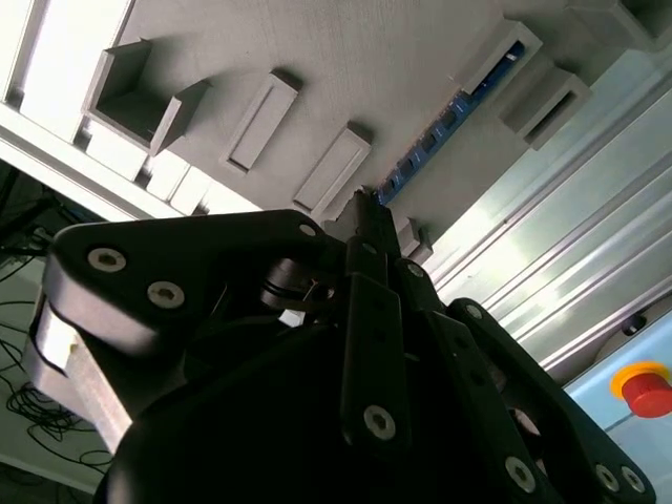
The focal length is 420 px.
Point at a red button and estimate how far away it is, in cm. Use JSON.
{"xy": [647, 393], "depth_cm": 26.1}
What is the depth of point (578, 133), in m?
0.23
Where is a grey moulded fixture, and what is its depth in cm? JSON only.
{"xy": [148, 120], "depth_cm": 21.4}
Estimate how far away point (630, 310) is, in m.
0.29
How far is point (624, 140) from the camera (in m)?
0.23
